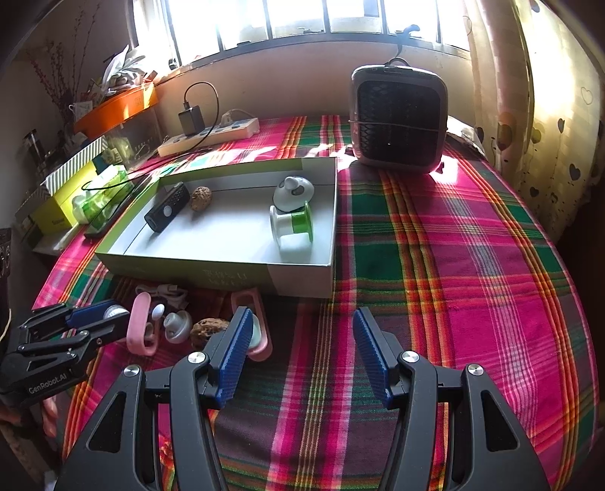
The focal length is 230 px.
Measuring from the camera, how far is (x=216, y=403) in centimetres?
6.1

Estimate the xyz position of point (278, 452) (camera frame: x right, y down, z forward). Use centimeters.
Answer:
(-1.2, 10.8, 9.1)

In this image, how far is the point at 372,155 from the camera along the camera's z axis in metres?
0.252

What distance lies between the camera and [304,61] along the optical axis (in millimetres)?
415

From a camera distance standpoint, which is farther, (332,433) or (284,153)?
(284,153)

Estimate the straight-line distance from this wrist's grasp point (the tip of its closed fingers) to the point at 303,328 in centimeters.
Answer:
1.9

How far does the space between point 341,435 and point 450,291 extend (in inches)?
4.83

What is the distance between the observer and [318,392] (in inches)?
4.52

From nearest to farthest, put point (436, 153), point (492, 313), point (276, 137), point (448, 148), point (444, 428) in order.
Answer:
1. point (444, 428)
2. point (492, 313)
3. point (436, 153)
4. point (448, 148)
5. point (276, 137)

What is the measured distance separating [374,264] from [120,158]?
681mm

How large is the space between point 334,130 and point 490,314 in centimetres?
40.0

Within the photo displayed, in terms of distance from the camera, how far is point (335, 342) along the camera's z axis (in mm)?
135

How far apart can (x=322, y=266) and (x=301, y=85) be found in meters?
0.533

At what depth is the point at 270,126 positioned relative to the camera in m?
0.457

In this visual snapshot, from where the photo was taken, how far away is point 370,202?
224 mm

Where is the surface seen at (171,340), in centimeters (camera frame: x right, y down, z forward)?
(-8.8, 5.9, 13.3)

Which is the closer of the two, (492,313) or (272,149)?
(492,313)

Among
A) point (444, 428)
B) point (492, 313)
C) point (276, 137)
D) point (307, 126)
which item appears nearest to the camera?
point (444, 428)

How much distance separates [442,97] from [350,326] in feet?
0.807

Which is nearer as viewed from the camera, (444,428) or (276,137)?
(444,428)

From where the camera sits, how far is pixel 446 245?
173 millimetres

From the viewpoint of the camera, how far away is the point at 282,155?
330mm

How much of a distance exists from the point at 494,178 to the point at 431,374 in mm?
344

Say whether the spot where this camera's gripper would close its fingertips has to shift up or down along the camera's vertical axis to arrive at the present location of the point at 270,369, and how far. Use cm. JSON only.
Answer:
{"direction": "down", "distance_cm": 3.4}

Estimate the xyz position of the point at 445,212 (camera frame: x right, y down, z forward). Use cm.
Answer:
(14.9, -4.3, 20.4)

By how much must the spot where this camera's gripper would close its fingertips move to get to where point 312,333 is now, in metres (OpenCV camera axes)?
(0.006, 0.014, 0.012)

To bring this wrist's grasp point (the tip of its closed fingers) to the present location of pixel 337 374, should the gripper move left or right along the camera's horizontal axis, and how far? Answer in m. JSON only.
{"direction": "right", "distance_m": 0.020}
